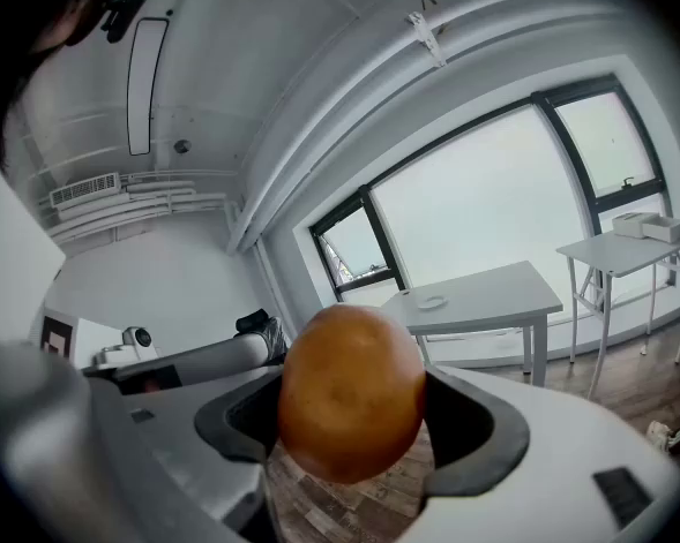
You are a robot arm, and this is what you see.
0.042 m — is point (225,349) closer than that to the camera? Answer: nope
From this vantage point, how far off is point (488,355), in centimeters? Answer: Approximately 97 cm.
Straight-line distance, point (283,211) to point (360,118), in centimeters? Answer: They're about 135 cm apart.
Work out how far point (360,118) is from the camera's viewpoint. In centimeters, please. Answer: Somewhere near 95 cm.
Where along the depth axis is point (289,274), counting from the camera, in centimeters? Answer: It's 234 cm away.
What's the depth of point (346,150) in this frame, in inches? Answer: 51 in, roughly.
